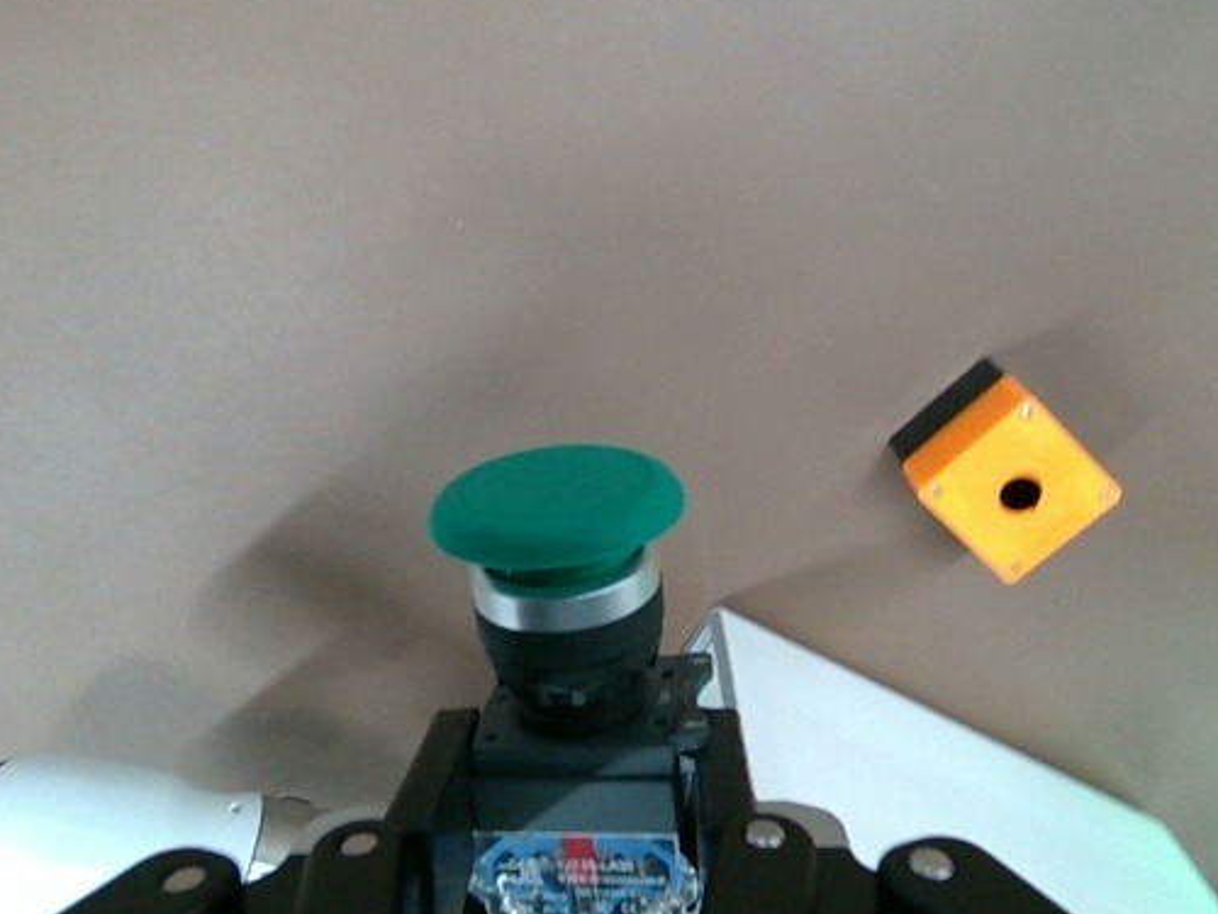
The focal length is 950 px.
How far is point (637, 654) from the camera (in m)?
0.141
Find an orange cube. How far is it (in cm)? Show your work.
Position in the image: (1007, 471)
Edge pixels: (934, 402), (1066, 542)
Apparent size = sqrt((1066 - 934)^2 + (542 - 402)^2) = 192 px
Real size ≈ 9.7 cm
Distance = focal length * real size / apparent size = 950 * 9.7 / 192 = 48.0 cm
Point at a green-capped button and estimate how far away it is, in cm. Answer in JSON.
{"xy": [561, 534], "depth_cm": 13.3}
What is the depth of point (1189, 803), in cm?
63.0
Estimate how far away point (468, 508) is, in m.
0.142
